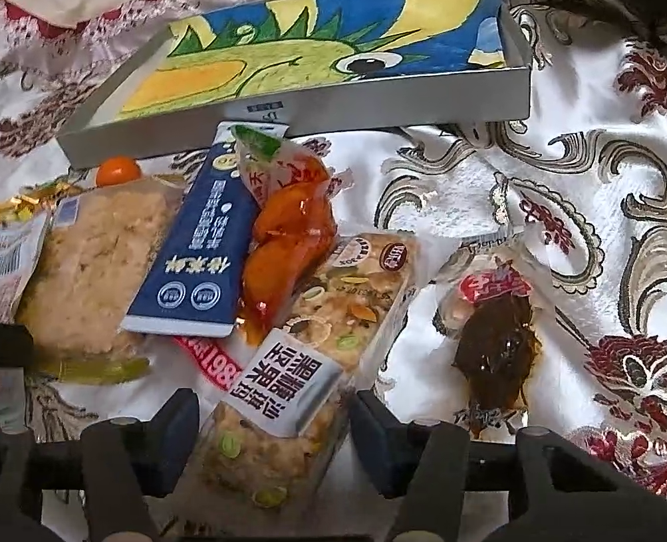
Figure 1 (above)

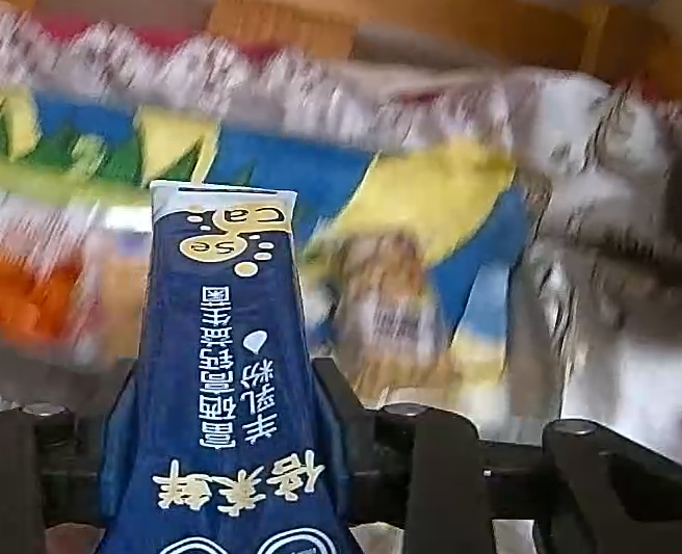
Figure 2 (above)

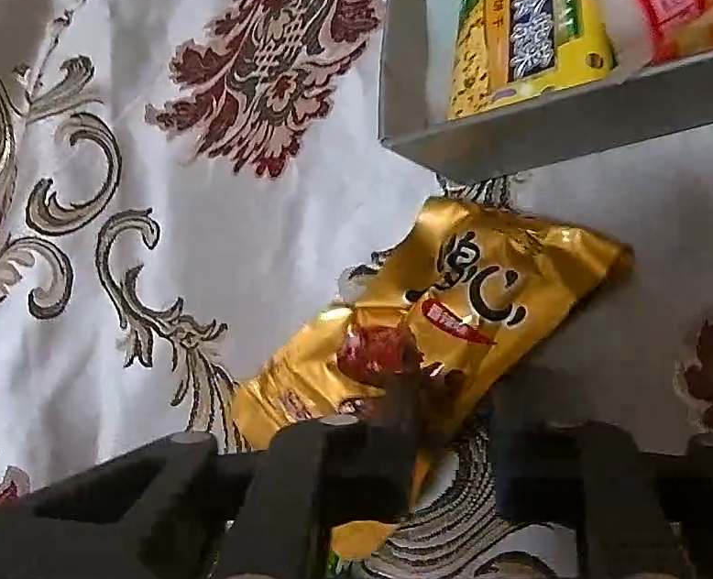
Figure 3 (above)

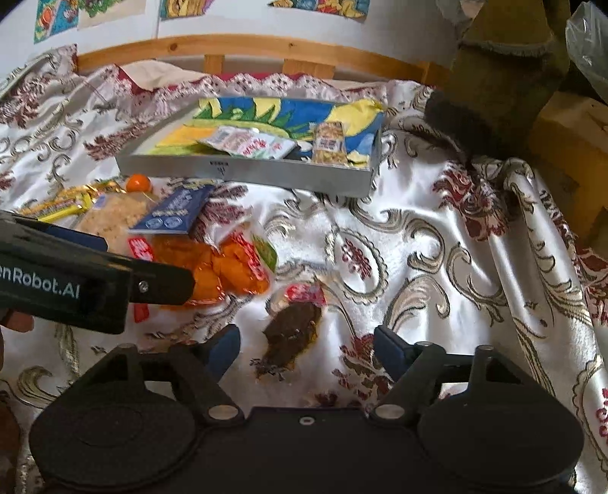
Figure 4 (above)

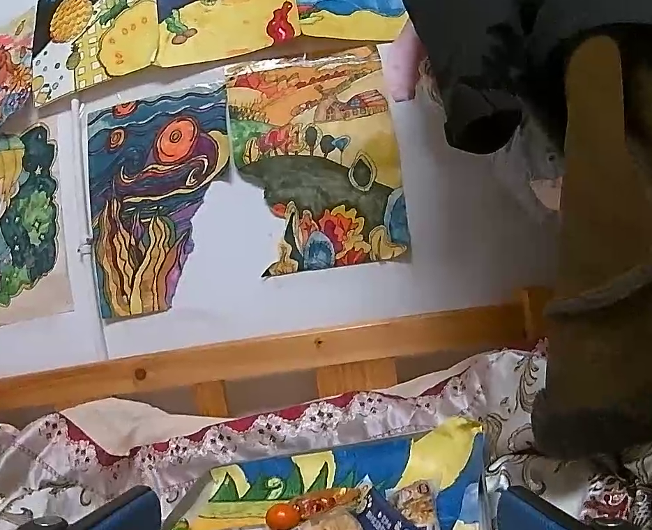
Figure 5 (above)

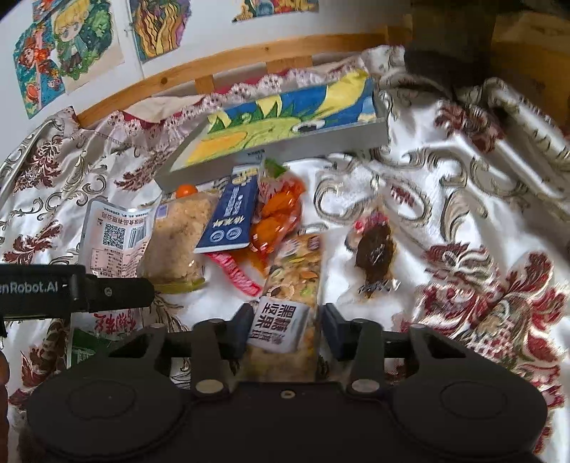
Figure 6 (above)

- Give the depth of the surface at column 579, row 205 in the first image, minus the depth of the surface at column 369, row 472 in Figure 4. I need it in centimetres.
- 22.0cm.
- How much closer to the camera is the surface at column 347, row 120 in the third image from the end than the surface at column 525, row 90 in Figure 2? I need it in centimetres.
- 9.6cm.
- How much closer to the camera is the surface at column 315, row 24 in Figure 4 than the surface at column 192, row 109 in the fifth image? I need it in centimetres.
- 33.3cm.
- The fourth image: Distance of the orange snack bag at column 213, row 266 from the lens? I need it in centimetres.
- About 19.6cm.
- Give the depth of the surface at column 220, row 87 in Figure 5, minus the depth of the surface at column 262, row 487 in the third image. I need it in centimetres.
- 75.7cm.
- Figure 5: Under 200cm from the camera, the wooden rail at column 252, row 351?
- Yes.
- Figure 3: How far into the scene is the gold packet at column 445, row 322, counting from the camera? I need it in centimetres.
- About 15.0cm.
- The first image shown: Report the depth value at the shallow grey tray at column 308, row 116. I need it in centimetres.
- About 30.2cm.
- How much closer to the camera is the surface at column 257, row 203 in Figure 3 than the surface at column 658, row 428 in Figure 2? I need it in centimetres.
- 5.9cm.
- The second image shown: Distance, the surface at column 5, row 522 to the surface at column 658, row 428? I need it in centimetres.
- About 30.2cm.
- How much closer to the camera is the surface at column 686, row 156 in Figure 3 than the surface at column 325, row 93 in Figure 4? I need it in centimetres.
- 32.5cm.
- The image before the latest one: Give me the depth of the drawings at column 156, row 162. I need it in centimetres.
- About 83.9cm.
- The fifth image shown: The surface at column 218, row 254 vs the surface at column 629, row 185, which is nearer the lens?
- The surface at column 629, row 185.
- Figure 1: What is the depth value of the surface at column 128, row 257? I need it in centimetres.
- About 21.9cm.
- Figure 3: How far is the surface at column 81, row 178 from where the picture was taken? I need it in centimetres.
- About 31.1cm.
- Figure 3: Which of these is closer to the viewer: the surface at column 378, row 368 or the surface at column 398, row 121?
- The surface at column 378, row 368.
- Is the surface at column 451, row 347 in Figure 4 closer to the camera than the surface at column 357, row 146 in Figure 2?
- Yes.
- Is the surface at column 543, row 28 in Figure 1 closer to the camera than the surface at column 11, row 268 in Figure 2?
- No.
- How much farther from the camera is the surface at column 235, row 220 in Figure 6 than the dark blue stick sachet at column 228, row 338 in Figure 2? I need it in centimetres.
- 9.8cm.
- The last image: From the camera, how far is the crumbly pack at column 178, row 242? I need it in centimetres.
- About 24.0cm.
